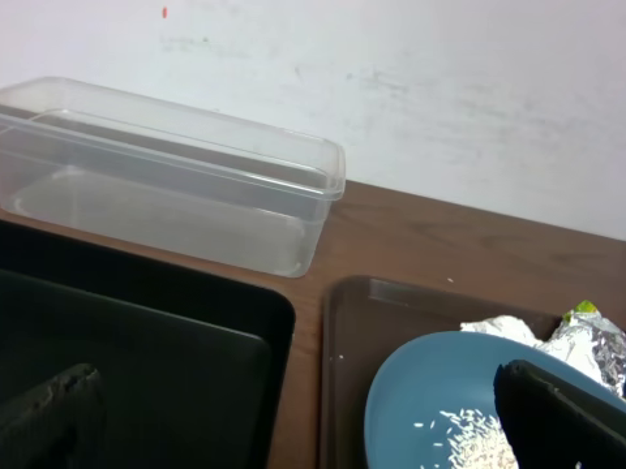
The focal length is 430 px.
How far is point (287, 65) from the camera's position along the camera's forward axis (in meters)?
0.544

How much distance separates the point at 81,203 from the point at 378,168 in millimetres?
393

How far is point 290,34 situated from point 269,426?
18.01 inches

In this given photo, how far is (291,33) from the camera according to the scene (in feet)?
1.723

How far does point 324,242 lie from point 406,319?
0.128 meters

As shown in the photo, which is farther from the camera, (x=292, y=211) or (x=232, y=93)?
(x=232, y=93)

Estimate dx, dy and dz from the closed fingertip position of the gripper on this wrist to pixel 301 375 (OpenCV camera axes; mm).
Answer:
(-4, 68, 209)

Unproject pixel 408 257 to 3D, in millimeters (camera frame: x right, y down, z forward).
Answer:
(107, 26, 479)

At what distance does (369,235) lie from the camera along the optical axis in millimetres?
503

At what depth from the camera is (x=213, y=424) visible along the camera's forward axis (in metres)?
0.254

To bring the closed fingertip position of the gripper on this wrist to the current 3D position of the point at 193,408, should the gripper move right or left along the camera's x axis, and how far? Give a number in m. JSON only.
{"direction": "left", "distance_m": 0.070}

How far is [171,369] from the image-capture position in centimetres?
27.8

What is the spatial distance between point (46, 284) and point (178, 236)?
4.36 inches

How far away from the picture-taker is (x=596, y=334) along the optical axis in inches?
14.59

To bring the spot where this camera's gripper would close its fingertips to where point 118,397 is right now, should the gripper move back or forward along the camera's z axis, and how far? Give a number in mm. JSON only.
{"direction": "forward", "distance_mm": 157}

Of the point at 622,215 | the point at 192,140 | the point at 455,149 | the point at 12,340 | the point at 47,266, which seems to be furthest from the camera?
the point at 622,215

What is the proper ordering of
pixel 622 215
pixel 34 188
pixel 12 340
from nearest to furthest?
pixel 12 340 → pixel 34 188 → pixel 622 215

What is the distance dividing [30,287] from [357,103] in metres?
0.431

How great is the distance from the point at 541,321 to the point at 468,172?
26.6cm

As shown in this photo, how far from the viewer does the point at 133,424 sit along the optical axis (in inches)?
9.51

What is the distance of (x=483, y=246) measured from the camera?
21.36 inches

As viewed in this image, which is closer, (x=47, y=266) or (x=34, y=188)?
(x=47, y=266)

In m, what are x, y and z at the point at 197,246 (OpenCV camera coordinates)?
(-0.106, 0.011, 0.385)

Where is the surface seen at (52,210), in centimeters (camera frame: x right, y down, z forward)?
(-23.7, -2.2, 37.5)

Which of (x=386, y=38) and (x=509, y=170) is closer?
(x=386, y=38)

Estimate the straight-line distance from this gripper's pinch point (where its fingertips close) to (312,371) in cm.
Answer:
22.4

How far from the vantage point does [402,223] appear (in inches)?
21.57
